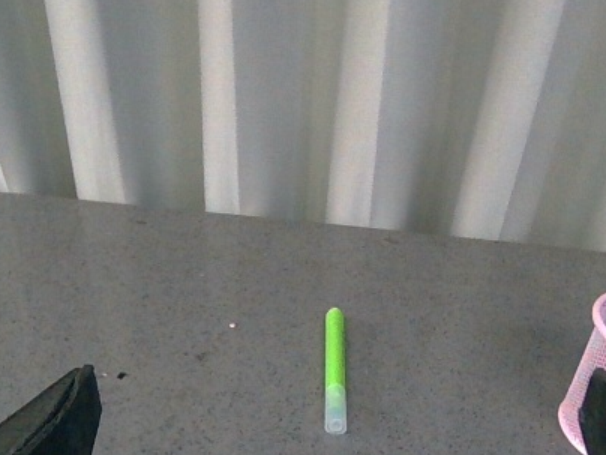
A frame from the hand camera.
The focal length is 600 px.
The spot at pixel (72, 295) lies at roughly 0.540 m from the camera.
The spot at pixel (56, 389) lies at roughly 0.087 m from the camera.
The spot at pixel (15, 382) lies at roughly 0.436 m from the camera.
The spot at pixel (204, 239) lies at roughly 0.647 m from the camera.
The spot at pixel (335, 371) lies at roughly 0.455 m from the camera.
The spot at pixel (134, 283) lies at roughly 0.563 m from the camera.
